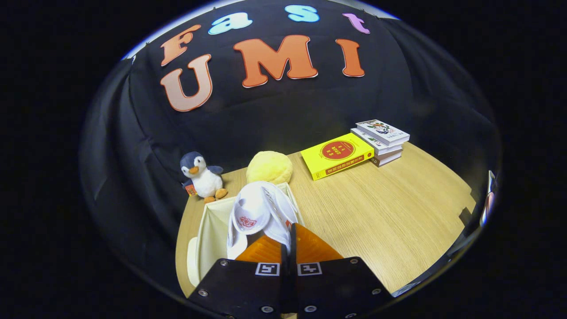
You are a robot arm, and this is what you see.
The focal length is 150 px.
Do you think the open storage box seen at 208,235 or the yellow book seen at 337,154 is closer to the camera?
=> the open storage box
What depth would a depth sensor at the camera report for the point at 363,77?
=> approximately 0.589m
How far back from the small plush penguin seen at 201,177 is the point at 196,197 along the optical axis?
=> approximately 0.092m
